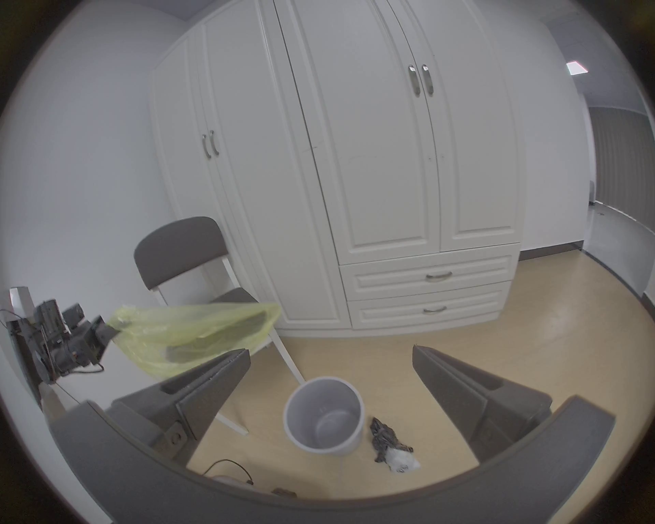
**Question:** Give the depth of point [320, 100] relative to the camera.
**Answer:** About 0.443 metres.

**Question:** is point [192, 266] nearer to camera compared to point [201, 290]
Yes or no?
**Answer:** Yes.

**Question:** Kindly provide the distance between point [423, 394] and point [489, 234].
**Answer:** About 0.666 metres.

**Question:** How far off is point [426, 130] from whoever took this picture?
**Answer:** About 0.429 metres.

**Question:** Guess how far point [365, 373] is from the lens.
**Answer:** About 0.694 metres.

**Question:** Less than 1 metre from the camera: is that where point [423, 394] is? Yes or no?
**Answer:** Yes.

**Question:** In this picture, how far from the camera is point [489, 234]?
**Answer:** About 0.527 metres.

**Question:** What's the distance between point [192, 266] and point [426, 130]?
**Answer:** About 0.987 metres.

